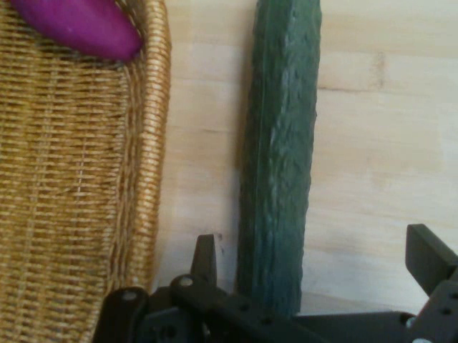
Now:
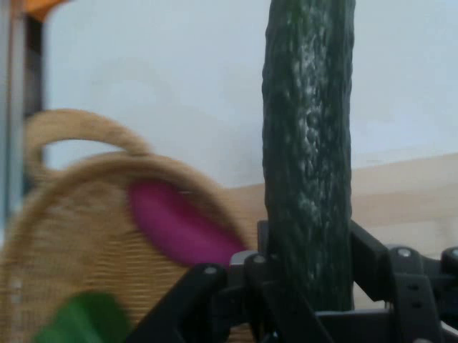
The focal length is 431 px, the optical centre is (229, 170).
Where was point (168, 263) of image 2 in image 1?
[39, 47]
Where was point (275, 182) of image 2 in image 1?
moved
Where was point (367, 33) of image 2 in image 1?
out of view
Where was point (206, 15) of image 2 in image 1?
out of view
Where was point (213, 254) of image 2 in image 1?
[101, 28]
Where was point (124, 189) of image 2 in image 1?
out of view
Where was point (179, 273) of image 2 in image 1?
[51, 61]
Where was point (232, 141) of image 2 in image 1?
out of view
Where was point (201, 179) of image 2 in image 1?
out of view
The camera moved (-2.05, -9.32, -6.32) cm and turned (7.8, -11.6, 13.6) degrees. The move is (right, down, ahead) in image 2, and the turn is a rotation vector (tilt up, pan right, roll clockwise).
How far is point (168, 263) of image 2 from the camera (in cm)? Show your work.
Match in image 1: (39, 47)
Lens distortion: small
With the camera's turn undone = (39, 47) rotated by (-7.8, 11.6, -13.6) degrees = (124, 148)
Disparity in y = 148 - 263 = -115 px
Pixels from centre = 148 - 170 = -22 px
Depth = (focal length · move down - pixels from centre · move ahead) / disparity = (431 · (-9.32) - (-22) · (-6.32)) / (-115) = (-4016.92 - 139.04) / (-115) = -4155.96 / (-115) = 36.1 cm
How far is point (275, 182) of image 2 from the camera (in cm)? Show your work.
Match in image 1: it moved, so can't triangulate
Estimated depth ≈ 15.2 cm
